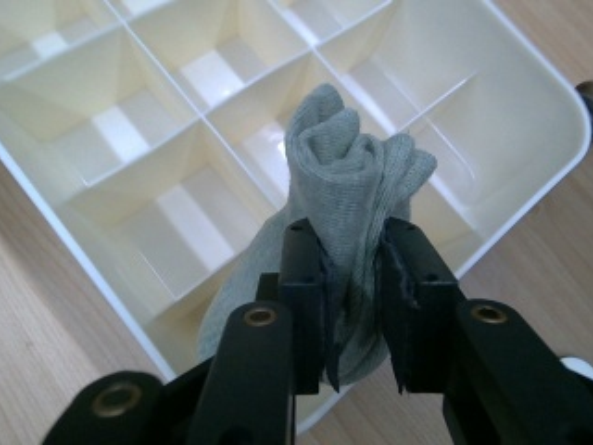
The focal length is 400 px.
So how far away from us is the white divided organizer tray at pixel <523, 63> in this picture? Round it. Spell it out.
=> Eighteen centimetres.
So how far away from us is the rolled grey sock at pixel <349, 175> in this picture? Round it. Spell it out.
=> Nine centimetres.
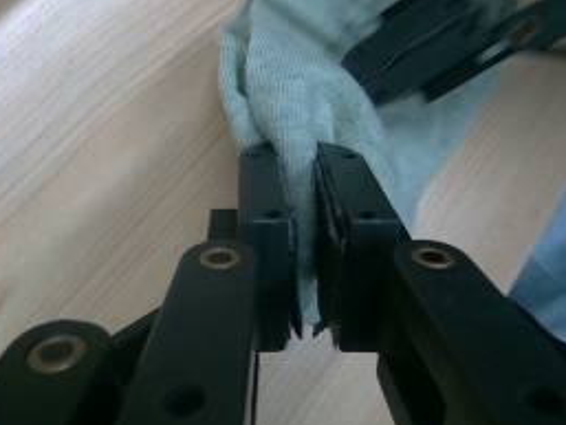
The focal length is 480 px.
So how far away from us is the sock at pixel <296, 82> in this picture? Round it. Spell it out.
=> Ten centimetres.
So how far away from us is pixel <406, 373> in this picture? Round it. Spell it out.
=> Eight centimetres.
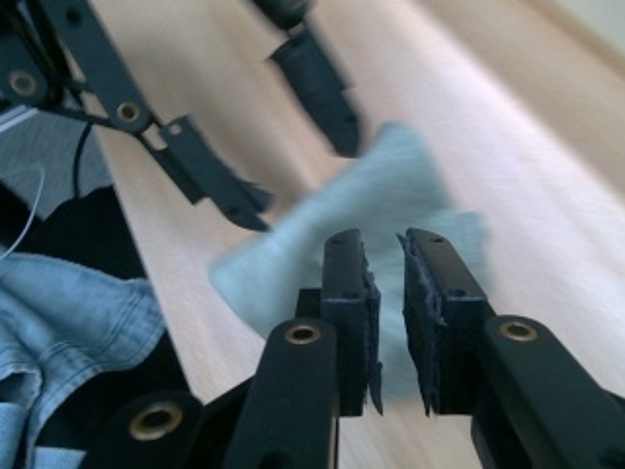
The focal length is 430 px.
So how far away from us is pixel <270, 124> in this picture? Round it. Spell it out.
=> Twenty-one centimetres.
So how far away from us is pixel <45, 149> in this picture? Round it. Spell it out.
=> One hundred eight centimetres.
